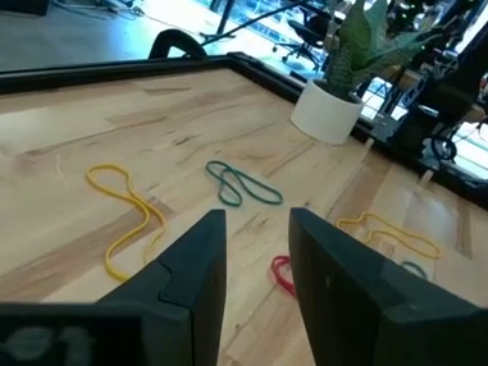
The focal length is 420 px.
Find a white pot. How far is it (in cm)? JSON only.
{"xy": [325, 114], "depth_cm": 64.4}
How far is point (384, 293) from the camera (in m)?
0.064
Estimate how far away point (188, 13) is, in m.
4.141
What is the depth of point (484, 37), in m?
0.595
